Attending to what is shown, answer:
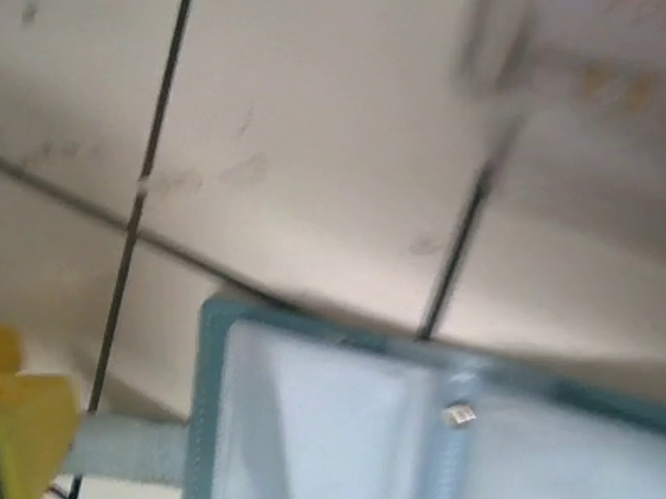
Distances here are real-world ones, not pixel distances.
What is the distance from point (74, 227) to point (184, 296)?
49 millimetres

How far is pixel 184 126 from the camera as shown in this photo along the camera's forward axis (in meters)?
0.198

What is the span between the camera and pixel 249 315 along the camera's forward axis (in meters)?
0.188

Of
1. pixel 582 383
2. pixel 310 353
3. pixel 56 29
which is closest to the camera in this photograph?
pixel 582 383

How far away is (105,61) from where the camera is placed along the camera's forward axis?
0.212m

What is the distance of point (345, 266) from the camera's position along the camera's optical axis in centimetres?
17.4

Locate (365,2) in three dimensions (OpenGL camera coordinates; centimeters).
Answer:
(0.8, 6.0, -16.8)

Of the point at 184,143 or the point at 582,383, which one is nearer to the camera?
the point at 582,383

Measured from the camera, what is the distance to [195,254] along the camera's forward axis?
0.648ft

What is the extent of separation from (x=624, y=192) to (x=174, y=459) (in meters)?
0.151

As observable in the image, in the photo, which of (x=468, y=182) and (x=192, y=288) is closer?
(x=468, y=182)

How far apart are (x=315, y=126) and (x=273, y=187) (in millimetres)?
20

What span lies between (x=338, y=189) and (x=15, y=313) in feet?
0.444

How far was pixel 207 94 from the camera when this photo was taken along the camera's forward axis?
0.193 meters

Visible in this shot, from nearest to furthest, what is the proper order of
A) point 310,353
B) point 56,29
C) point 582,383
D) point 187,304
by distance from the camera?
point 582,383 < point 310,353 < point 187,304 < point 56,29

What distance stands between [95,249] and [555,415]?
0.492 feet

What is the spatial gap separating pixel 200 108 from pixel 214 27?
2.2cm

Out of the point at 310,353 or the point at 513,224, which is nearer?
the point at 513,224

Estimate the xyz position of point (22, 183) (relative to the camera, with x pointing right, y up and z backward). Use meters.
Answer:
(-0.104, 0.022, -0.233)

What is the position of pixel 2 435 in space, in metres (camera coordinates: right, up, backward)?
(-0.074, -0.042, -0.149)

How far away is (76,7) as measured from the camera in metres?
0.217

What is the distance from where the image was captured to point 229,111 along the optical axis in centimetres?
19.0

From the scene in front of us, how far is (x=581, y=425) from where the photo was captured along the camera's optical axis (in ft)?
0.473
